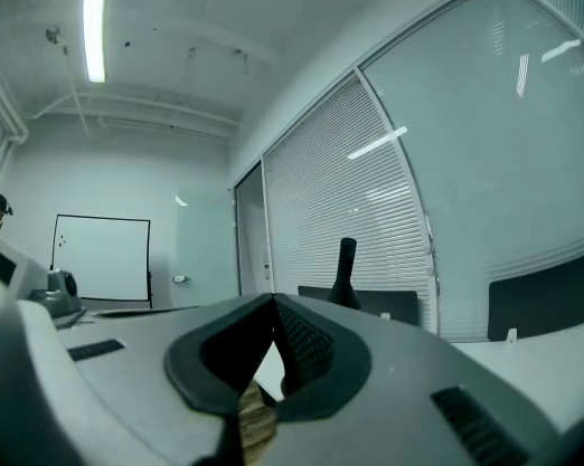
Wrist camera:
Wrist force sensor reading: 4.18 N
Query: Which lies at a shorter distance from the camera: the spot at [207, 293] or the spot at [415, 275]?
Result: The spot at [415, 275] is closer to the camera.
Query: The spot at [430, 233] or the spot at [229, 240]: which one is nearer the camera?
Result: It's the spot at [430, 233].
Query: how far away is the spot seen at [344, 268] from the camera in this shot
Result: The spot seen at [344, 268] sits about 0.49 m away.
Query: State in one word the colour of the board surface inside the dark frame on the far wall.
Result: White
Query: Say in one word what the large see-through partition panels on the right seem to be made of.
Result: Glass
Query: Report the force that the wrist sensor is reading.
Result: The wrist force sensor reads 4.18 N.
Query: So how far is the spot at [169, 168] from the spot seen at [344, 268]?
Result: Approximately 2.63 m.
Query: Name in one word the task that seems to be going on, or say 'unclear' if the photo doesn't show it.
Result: Unclear
